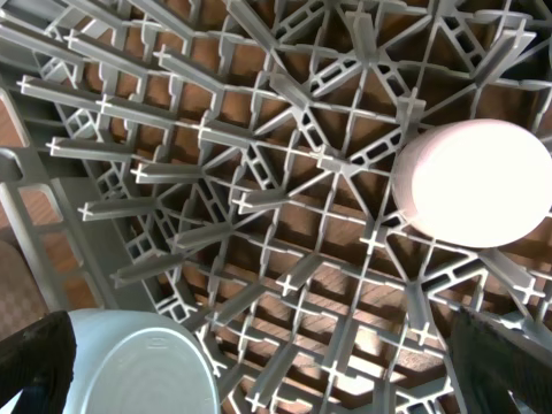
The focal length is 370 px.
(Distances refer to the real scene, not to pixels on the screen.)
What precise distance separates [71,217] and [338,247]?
21.8 centimetres

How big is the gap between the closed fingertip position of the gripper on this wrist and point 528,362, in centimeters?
5.6

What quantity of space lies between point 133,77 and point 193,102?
0.221 ft

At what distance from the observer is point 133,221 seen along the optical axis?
34.9 cm

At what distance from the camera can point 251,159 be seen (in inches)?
11.66

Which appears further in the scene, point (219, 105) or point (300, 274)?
point (219, 105)

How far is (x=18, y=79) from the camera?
12.87 inches

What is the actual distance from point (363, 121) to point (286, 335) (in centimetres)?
18.1

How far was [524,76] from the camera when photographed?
0.795 feet

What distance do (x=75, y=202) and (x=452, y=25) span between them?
318 millimetres

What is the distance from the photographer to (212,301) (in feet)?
1.034

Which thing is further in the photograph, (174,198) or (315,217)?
(174,198)

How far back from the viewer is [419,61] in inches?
10.21

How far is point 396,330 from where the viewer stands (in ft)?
0.929

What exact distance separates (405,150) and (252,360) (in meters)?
0.212

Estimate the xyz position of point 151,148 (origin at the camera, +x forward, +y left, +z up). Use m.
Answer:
(0.337, 0.114, 0.053)

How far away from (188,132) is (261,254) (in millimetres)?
126

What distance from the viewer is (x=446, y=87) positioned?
0.256m

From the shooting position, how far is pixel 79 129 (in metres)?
0.343

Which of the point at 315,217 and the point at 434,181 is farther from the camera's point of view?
the point at 315,217

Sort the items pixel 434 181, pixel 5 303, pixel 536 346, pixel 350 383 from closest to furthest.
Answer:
pixel 536 346 < pixel 434 181 < pixel 350 383 < pixel 5 303

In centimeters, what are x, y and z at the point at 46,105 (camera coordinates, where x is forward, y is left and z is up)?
(34.3, 21.6, 9.6)

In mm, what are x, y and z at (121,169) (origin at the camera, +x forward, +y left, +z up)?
(337, 142, 34)

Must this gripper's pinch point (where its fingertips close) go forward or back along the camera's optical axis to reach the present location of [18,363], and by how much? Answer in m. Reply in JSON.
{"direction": "back", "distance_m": 0.027}

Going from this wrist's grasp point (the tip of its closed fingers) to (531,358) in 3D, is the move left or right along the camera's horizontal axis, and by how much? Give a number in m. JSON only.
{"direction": "right", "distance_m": 0.053}

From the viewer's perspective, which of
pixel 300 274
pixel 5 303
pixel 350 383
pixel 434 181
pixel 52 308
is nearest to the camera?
pixel 434 181

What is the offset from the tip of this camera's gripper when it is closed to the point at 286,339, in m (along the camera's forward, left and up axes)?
(0.215, -0.012, -0.076)
